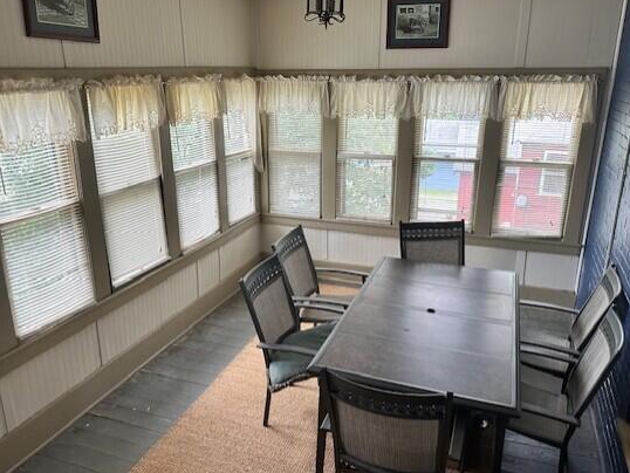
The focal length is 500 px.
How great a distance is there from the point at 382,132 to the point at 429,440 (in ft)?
10.4

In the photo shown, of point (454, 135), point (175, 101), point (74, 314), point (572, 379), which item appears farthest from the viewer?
point (454, 135)

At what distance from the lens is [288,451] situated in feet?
8.95

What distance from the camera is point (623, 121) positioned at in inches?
128

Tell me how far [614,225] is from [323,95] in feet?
8.32

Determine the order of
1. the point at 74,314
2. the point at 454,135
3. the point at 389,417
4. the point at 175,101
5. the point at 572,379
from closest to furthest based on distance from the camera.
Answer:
the point at 389,417, the point at 572,379, the point at 74,314, the point at 175,101, the point at 454,135

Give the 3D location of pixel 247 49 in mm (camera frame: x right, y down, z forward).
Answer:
(-613, -1700, 4528)

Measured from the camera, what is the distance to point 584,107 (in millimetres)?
3789

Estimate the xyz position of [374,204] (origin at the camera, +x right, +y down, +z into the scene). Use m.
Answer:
(0.56, -0.31, 4.74)

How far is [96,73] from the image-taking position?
114 inches

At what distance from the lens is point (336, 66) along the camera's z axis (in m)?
4.43

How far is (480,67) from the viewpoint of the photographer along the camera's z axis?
4049 millimetres

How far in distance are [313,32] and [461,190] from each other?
1928mm

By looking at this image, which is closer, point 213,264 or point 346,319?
point 346,319

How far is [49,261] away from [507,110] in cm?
345

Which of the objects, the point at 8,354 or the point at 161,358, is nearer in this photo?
the point at 8,354

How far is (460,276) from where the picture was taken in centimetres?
321

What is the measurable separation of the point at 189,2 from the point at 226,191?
5.03ft

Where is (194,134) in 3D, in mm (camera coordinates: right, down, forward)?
(-942, -805, 3914)

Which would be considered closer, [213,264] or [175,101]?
[175,101]

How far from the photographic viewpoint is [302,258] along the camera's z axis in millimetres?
3492

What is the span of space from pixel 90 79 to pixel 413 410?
250 cm

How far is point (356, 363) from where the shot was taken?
7.43 ft
